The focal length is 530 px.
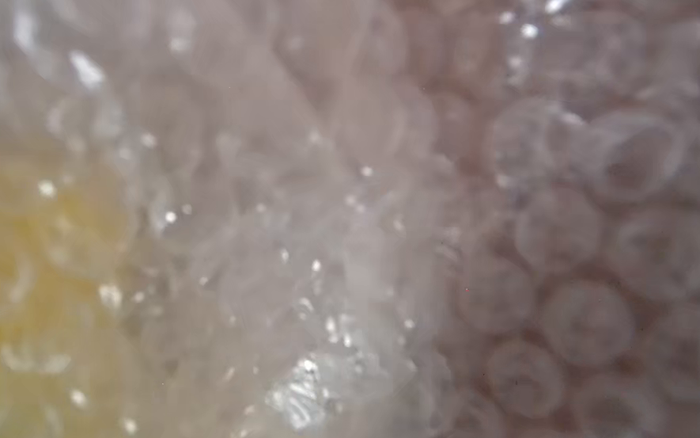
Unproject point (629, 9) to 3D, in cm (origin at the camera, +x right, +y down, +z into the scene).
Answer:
(3.1, -2.3, 6.7)

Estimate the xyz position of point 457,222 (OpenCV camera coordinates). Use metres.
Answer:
(0.014, 0.000, 0.076)

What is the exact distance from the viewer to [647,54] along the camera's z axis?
0.223ft

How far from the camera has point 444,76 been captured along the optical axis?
7.2 centimetres

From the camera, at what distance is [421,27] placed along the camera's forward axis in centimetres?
7.1

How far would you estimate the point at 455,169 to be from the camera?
0.244ft

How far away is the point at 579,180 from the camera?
7.2 cm

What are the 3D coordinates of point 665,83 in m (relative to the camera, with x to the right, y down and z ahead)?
(0.036, -0.015, 0.068)

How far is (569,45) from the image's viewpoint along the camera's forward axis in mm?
68

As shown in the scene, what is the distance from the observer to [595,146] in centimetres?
7.0

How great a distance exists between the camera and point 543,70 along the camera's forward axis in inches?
2.71

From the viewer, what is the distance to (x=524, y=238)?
0.075 meters
